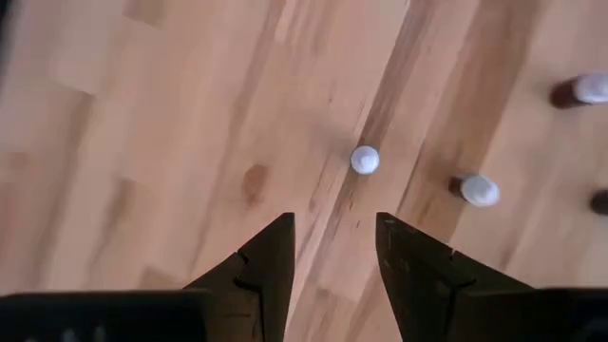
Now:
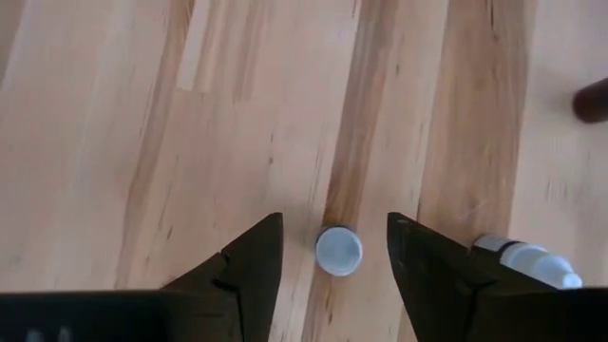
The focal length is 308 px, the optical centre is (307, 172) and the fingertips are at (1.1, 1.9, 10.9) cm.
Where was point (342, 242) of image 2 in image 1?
[367, 156]
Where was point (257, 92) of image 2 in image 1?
[329, 49]
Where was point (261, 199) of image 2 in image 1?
[318, 126]
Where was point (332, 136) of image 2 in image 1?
[374, 89]
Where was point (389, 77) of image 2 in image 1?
[422, 53]
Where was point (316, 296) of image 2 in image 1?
[345, 191]
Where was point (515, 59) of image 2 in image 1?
[519, 50]
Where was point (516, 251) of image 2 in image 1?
[470, 178]
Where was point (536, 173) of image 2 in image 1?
[509, 135]
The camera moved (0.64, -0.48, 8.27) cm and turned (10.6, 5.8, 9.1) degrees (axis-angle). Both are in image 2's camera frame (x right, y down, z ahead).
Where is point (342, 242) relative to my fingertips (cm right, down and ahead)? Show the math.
Match in image 1: (367, 156)
Lens distortion: small
Without the rotation = (367, 156) rotated by (-10.6, -5.8, -9.1) degrees = (337, 206)
Disparity in y = 206 - 242 = -36 px
Pixels from centre = 206 - 172 = 34 px
Depth = (focal length · move down - pixels from centre · move ahead) / disparity = (308 · (-0.48) - 34 · 8.27) / (-36) = (-147.84 - 281.18) / (-36) = -429.02 / (-36) = 11.9 cm
Right of the camera = (x - centre x) · depth / focal length = (342 - 307) · 11.9 / 308 = 1.4 cm
Down from the camera = (y - centre y) · depth / focal length = (242 - 172) · 11.9 / 308 = 2.7 cm
Offset = (right, down, depth) - fingertips = (1.4, 2.7, 11.9) - (1.1, 1.9, 10.9) = (0.3, 0.8, 1.0) cm
Is that point where the fingertips would close? maybe
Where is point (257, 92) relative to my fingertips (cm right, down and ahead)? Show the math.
Match in image 1: (329, 49)
Lens distortion: small
Without the rotation = (329, 49) rotated by (-10.6, -5.8, -9.1) degrees = (283, 112)
Disparity in x = 283 - 257 = 26 px
Pixels from centre = 283 - 307 = -24 px
Depth = (focal length · move right - pixels from centre · move ahead) / disparity = (308 · 0.64 - (-24) · 8.27) / 26 = (197.12 - (-198.48)) / 26 = 395.6 / 26 = 15.2 cm
Right of the camera = (x - centre x) · depth / focal length = (257 - 307) · 15.2 / 308 = -2.5 cm
Down from the camera = (y - centre y) · depth / focal length = (92 - 172) · 15.2 / 308 = -3.9 cm
Offset = (right, down, depth) - fingertips = (-2.5, -3.9, 15.2) - (1.1, 1.9, 10.9) = (-3.6, -5.8, 4.3) cm
Is that point where the fingertips would close? no
